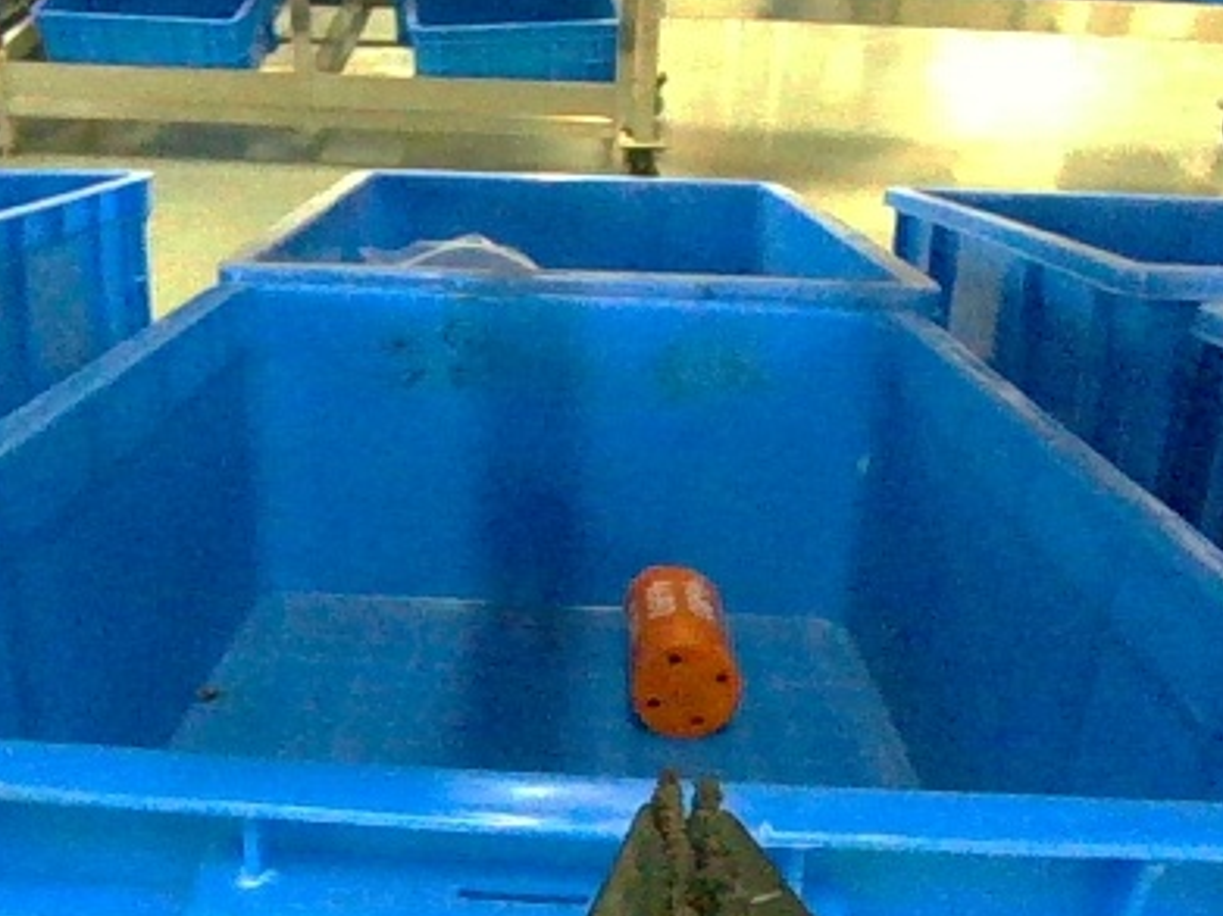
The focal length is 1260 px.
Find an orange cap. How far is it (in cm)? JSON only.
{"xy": [683, 673], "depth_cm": 50.1}
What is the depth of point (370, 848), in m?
0.192
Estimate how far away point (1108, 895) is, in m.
0.195
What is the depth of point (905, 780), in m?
0.487
